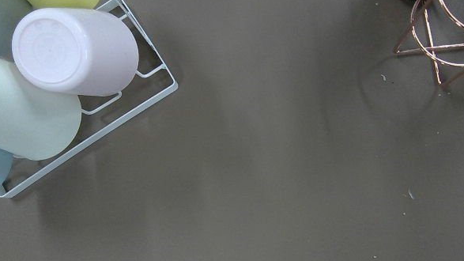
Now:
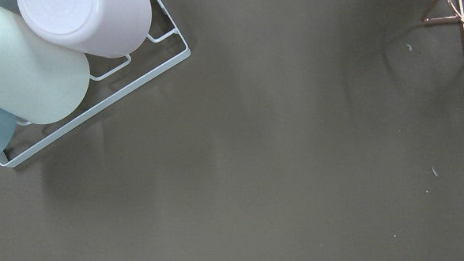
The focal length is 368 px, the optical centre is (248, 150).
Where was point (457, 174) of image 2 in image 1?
[431, 196]
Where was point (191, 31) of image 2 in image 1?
[178, 65]
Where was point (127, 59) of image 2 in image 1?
[118, 94]
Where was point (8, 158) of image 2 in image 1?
[5, 190]
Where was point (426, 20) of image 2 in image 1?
[397, 51]
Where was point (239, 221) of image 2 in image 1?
[226, 245]
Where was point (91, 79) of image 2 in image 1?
[84, 114]
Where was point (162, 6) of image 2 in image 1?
[150, 43]
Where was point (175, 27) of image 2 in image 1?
[162, 62]
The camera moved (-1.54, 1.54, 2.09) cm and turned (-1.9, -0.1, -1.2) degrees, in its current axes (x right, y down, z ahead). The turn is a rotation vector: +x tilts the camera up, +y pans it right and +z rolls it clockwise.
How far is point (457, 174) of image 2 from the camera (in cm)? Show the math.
Same point in image 1: (431, 196)
Lens distortion: small
Without the rotation = (431, 196) rotated by (1.9, 0.1, 1.2) degrees = (430, 187)
Disparity in x = 430 - 457 = -27 px
Pixels from centre = 430 - 248 = 182 px
Depth = (focal length · move right - pixels from centre · move ahead) / disparity = (368 · (-1.54) - 182 · 2.09) / (-27) = (-566.72 - 380.38) / (-27) = -947.1 / (-27) = 35.1 cm
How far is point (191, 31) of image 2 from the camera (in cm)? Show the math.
Same point in image 1: (178, 65)
Lens distortion: small
Without the rotation = (178, 65) rotated by (1.9, 0.1, 1.2) degrees = (180, 51)
Disparity in y = 51 - 31 = 20 px
Pixels from centre = 51 - 150 = -99 px
Depth = (focal length · move down - pixels from centre · move ahead) / disparity = (368 · 1.54 - (-99) · 2.09) / 20 = (566.72 - (-206.91)) / 20 = 773.63 / 20 = 38.7 cm
